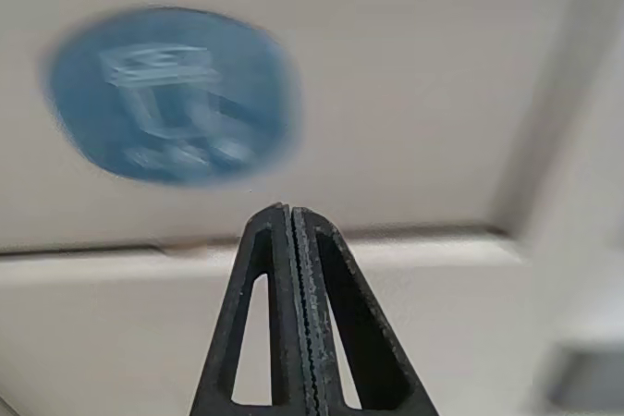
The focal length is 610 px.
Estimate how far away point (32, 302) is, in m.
0.36
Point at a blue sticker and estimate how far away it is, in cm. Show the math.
Location: (172, 95)
Edge pixels: (48, 96), (290, 96)
Size in pixels = 290 - 48 = 242 px
Actual size ~ 9.9 cm
Distance = focal length * actual size / size in pixels = 610 * 9.9 / 242 = 25.0 cm
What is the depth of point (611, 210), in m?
0.29
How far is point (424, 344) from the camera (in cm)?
39.7
